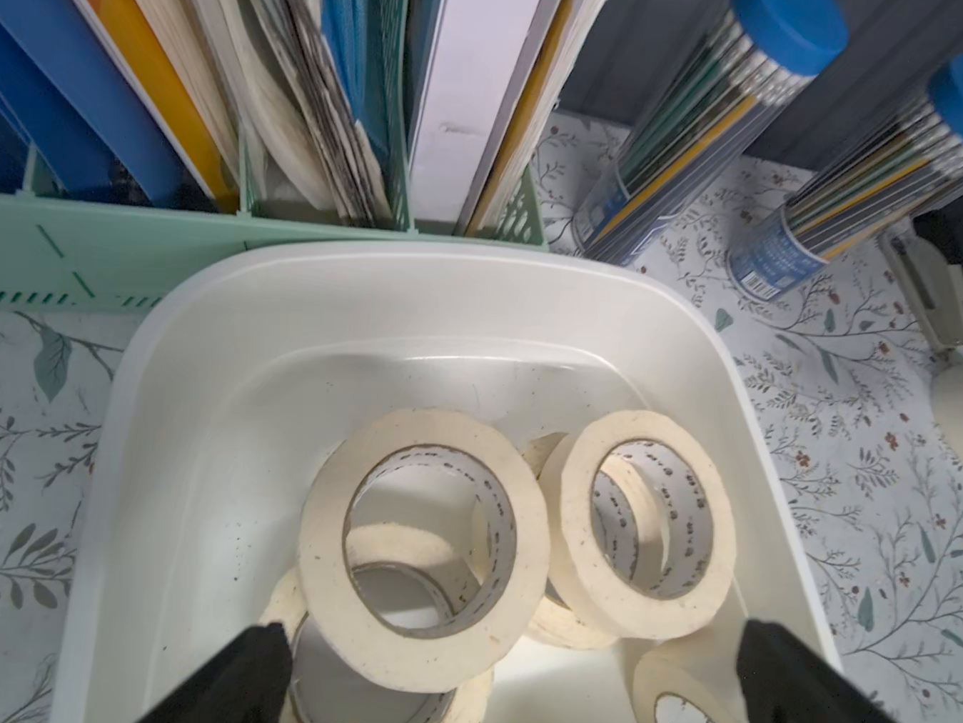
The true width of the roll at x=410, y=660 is 11 centimetres.
